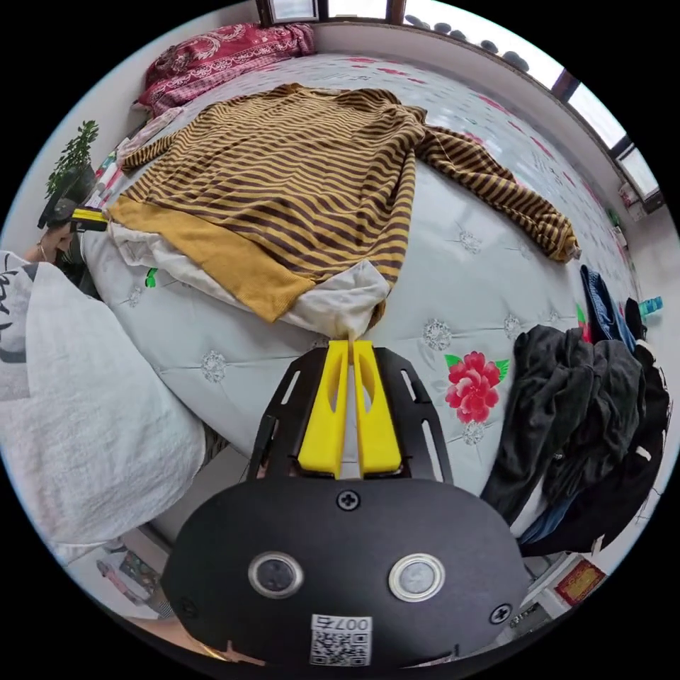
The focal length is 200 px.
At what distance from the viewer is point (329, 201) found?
0.17 metres

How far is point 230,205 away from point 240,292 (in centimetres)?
11.3

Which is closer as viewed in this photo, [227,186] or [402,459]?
[402,459]

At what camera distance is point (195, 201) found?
0.533 ft

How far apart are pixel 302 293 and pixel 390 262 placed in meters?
0.08

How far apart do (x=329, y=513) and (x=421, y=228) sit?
0.772ft

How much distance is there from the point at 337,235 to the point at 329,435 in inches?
6.74

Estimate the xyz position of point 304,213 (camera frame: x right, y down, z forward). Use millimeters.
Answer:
(-35, -129, 166)

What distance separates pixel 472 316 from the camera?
0.17 metres

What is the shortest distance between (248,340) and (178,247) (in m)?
0.14

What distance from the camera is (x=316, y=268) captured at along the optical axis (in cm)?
16.1

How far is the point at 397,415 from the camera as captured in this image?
0.07 meters

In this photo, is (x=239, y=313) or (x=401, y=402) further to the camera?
(x=239, y=313)

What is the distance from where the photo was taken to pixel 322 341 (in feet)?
0.55

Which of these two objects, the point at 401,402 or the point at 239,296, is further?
the point at 239,296

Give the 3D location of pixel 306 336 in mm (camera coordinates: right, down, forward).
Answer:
(-29, -8, 164)

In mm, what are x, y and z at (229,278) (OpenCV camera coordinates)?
(-99, -60, 155)

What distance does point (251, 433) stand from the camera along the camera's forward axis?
15.7 cm

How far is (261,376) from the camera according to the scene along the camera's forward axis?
0.16m

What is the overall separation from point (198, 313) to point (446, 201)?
0.999 ft

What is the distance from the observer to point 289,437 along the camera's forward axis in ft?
0.22
